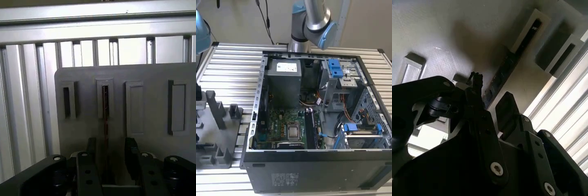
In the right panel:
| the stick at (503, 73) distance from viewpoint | 15 cm |
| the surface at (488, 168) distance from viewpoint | 6 cm |
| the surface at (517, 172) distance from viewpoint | 7 cm |
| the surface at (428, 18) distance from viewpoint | 13 cm |
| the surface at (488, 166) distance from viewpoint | 6 cm |
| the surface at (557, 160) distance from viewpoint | 9 cm |
